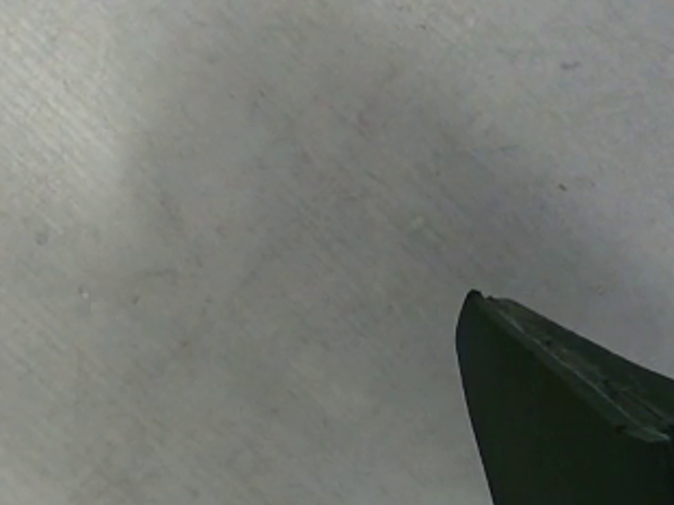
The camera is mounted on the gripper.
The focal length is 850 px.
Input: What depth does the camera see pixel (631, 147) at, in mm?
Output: 209 mm.
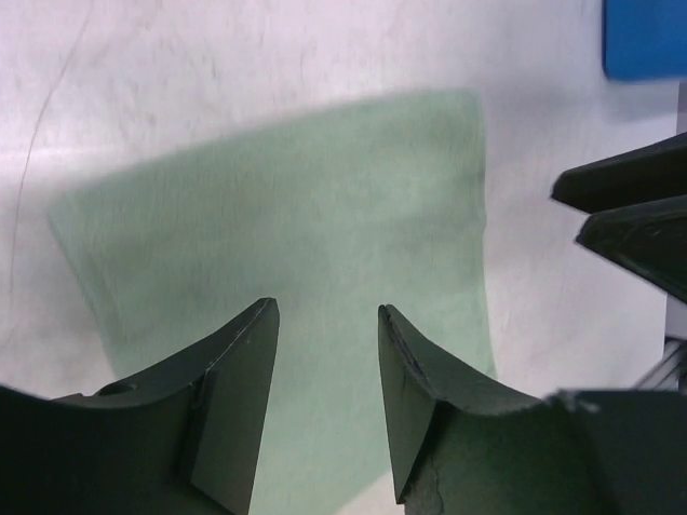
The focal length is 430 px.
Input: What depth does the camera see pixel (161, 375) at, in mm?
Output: 82 mm.
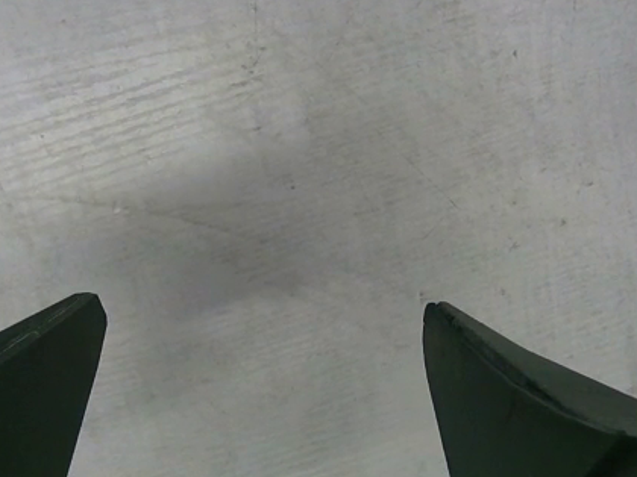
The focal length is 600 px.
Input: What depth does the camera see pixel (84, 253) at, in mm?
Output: 220 mm.
